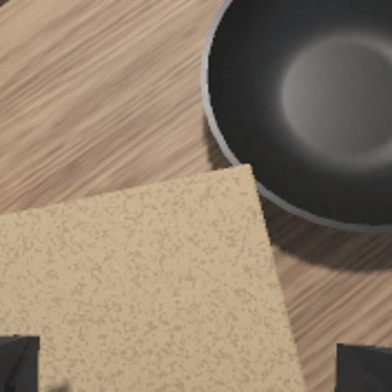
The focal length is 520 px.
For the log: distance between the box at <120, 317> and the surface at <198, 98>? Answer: approximately 13.3 cm
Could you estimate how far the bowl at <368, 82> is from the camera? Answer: approximately 25.9 cm
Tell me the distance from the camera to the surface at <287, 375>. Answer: approximately 16.5 cm
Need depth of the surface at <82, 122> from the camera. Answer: approximately 26.5 cm
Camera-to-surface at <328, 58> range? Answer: approximately 26.2 cm
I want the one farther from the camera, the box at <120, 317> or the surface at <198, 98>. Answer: the surface at <198, 98>
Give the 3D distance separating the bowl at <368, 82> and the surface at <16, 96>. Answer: approximately 18.1 cm
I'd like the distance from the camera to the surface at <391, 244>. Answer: approximately 25.2 cm
